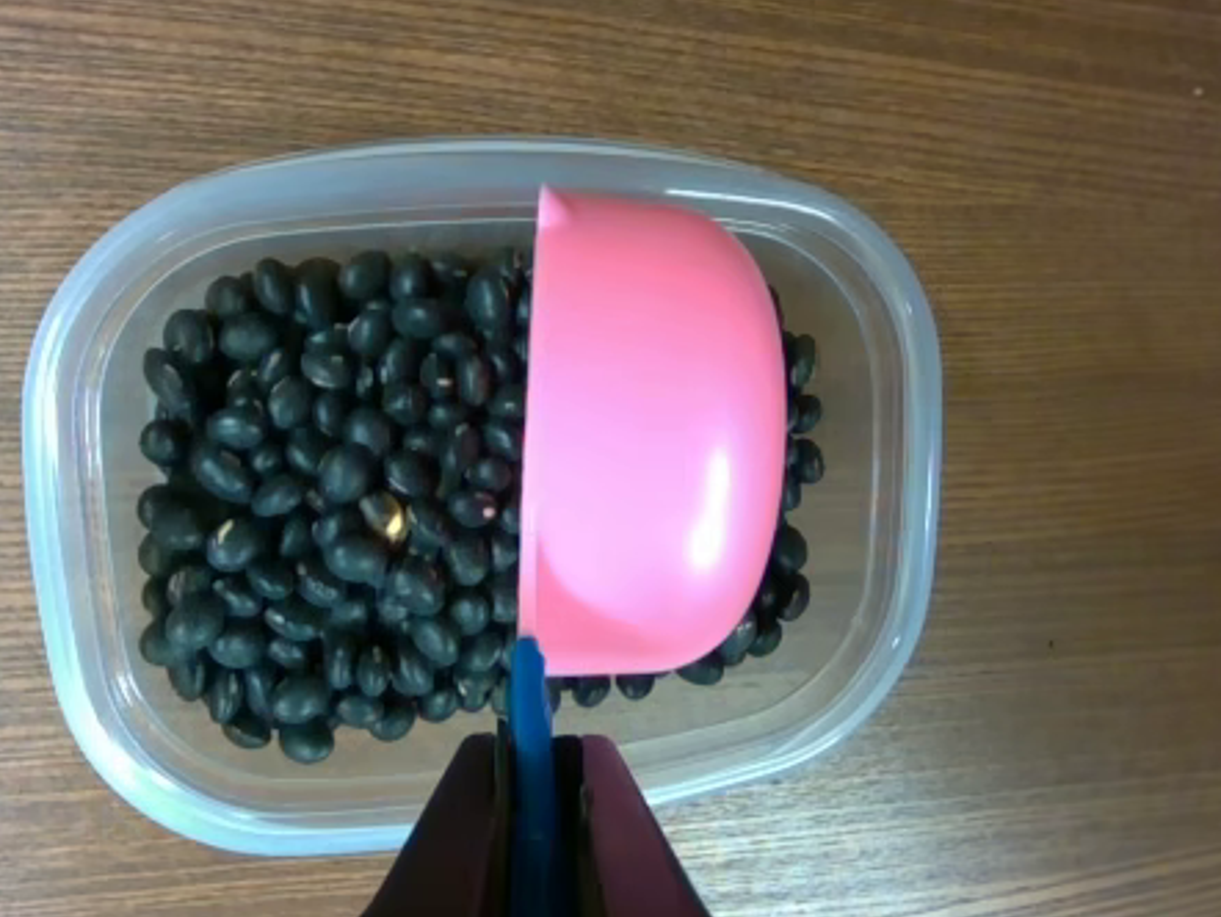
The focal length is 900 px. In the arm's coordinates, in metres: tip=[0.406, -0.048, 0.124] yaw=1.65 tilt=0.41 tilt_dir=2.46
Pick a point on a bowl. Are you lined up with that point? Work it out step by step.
Bowl: at (399, 194)
Spot straight below the gripper: (430, 592)
Error right in the image ≈ -0.006 m
Error up in the image ≈ 0.069 m
Image right, in the arm's axes = (cos(yaw), sin(yaw)) = (cos(1.65), sin(1.65)) = (-0.079, 0.997)
Image up, in the arm's axes = (-sin(yaw), cos(yaw)) = (-0.997, -0.079)
Move = error right × image right + error up × image up = -0.006 × (-0.079, 0.997) + 0.069 × (-0.997, -0.079) = (-0.068, -0.011) m
Target = tip + move = (0.406, -0.048) + (-0.068, -0.011) = (0.338, -0.059) m
Length of the move = √((-0.068)² + (-0.011)²) = 0.069 m
Lined up (within 0.02 m)? 0.069 ≥ 0.02, so no
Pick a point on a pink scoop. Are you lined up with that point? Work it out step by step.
Pink scoop: at (656, 341)
Spot straight below the gripper: (430, 592)
Error right in the image ≈ 0.022 m
Error up in the image ≈ 0.046 m
Image right, in the arm's axes = (cos(yaw), sin(yaw)) = (cos(1.65), sin(1.65)) = (-0.079, 0.997)
Image up, in the arm's axes = (-sin(yaw), cos(yaw)) = (-0.997, -0.079)
Move = error right × image right + error up × image up = 0.022 × (-0.079, 0.997) + 0.046 × (-0.997, -0.079) = (-0.048, 0.018) m
Target = tip + move = (0.406, -0.048) + (-0.048, 0.018) = (0.358, -0.030) m
Length of the move = √((-0.048)² + 0.018²) = 0.051 m
Lined up (within 0.02 m)? 0.051 ≥ 0.02, so no
